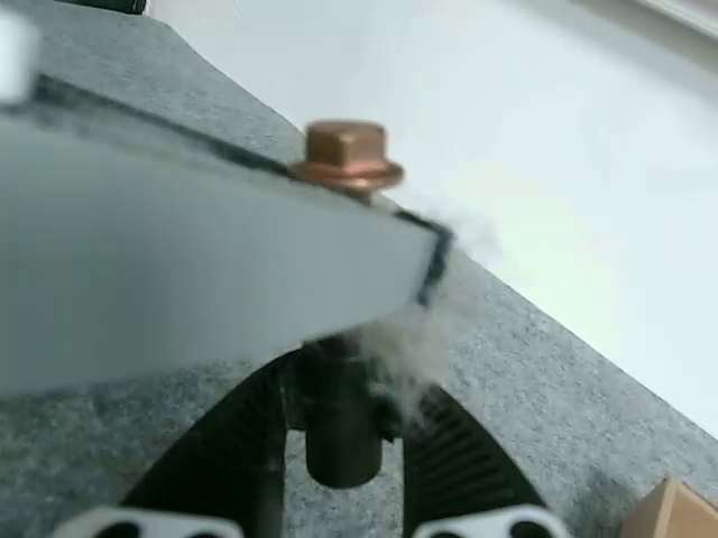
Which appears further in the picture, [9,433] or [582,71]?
[582,71]

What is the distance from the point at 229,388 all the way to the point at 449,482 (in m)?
0.18

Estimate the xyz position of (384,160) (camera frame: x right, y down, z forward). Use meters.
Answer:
(0.002, -0.021, 0.100)

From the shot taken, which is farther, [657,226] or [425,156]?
[425,156]

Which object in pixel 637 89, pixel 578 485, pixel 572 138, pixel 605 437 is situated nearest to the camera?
pixel 578 485

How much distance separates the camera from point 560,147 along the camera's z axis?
1.348 feet

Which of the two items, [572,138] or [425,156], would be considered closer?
[572,138]

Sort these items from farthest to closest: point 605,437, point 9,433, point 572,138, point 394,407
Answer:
point 572,138
point 605,437
point 9,433
point 394,407

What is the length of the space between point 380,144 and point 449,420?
56 mm

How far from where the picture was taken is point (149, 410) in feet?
0.71

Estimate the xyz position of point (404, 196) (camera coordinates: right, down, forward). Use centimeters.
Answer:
(3.1, -7.2, 49.7)

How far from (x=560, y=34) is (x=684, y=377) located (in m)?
0.29

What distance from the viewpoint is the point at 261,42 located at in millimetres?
547

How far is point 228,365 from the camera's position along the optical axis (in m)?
0.25

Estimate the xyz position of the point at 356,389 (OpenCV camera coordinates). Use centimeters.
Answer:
(-0.4, 2.6, 11.0)

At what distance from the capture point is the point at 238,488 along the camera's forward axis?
3.23 inches

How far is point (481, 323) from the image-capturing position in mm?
389

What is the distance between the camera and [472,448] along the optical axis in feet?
0.30

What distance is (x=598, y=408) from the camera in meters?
0.36

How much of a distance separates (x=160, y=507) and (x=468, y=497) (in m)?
0.05

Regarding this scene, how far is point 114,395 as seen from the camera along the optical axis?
215 millimetres

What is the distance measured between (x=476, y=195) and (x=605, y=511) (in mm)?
270

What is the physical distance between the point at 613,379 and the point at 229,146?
1.233 ft
